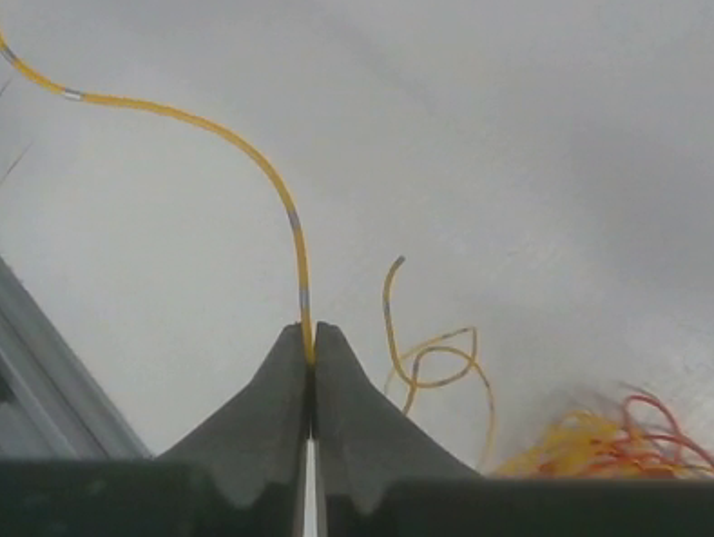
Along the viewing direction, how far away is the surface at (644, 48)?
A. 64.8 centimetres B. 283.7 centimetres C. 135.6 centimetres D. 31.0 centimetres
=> D. 31.0 centimetres
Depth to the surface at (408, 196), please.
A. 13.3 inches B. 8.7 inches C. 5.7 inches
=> A. 13.3 inches
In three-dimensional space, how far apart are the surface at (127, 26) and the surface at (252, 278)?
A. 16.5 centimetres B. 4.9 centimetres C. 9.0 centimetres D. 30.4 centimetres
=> A. 16.5 centimetres
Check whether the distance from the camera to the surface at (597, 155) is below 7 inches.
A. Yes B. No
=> B. No
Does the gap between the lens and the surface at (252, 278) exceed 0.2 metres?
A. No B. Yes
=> B. Yes
